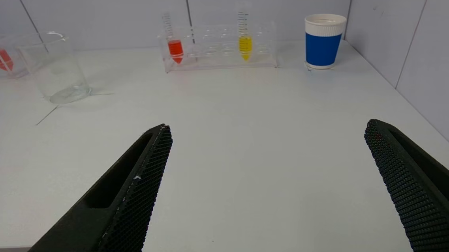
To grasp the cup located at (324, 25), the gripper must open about sixty-four millimetres.
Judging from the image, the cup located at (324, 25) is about one hundred nine millimetres long.
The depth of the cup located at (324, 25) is four hundred sixty-one millimetres.
